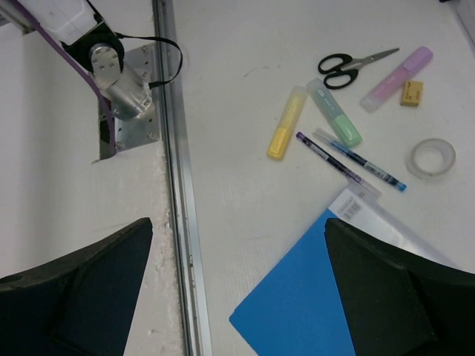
Which direction, as seen by the camera, would carry the rail at pixel x=178, y=222 toward the blue folder at pixel x=297, y=311 rather than away from it: left or right? -> right
After a horizontal mirror of the image, is the blue folder at pixel x=297, y=311 found to the left or right of the rail at pixel x=178, y=222? -> left
